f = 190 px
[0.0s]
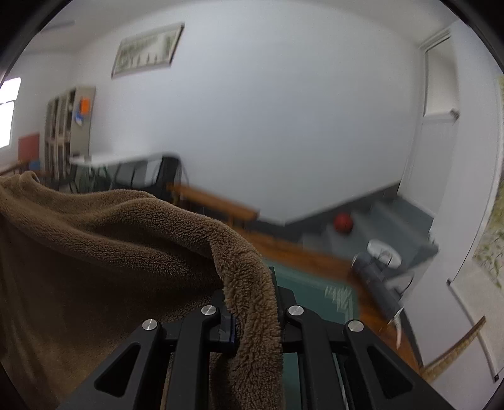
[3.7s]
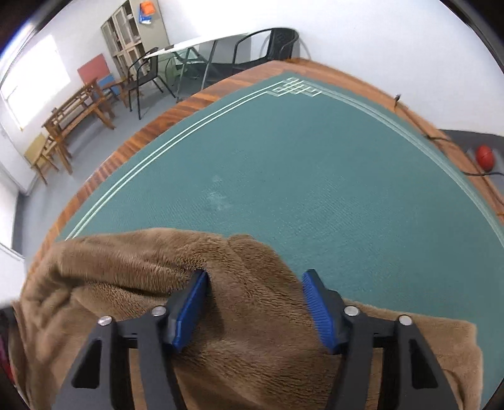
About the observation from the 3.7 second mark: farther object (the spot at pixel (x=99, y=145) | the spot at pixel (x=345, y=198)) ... the spot at pixel (x=99, y=145)
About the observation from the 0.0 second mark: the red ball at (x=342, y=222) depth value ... 1.51 meters
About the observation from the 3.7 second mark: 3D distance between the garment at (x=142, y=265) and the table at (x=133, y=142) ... 0.19 meters
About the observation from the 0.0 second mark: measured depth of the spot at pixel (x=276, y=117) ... 1.49 meters
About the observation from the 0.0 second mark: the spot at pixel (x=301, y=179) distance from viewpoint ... 1.64 meters
